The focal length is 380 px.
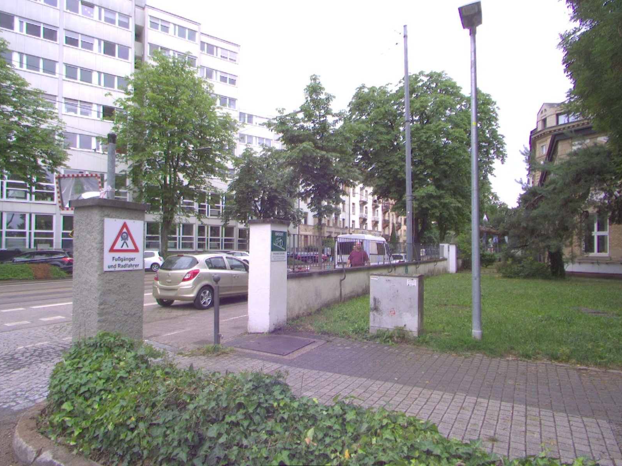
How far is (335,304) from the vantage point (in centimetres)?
877

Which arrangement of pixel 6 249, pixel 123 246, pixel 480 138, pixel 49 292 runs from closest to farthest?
pixel 123 246, pixel 480 138, pixel 49 292, pixel 6 249

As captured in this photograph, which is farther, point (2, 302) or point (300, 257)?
point (2, 302)

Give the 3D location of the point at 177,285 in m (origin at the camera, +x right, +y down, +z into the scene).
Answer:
(-3.49, 1.32, 9.84)

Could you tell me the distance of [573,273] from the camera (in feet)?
65.2

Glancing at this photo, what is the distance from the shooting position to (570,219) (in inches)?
573

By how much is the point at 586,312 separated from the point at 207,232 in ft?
131

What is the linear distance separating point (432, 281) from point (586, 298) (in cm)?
567

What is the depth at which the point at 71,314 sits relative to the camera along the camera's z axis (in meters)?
9.25

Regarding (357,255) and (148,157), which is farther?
(148,157)

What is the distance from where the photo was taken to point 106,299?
3799 millimetres

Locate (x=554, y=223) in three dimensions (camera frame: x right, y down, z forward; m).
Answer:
(9.99, -0.36, 15.93)

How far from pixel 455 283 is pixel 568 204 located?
5.54 metres

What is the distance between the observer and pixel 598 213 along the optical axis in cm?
1712

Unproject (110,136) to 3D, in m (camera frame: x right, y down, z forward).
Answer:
(-2.19, -1.02, 4.13)

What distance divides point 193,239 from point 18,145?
943 inches

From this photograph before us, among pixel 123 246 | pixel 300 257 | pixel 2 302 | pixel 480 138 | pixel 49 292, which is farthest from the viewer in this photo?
pixel 49 292

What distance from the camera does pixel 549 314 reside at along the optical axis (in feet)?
25.5

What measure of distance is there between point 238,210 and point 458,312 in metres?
32.5

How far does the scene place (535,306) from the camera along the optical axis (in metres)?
9.32

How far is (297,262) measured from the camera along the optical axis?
765 cm

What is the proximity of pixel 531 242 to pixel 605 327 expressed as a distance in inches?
431

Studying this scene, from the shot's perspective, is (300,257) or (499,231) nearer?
(300,257)
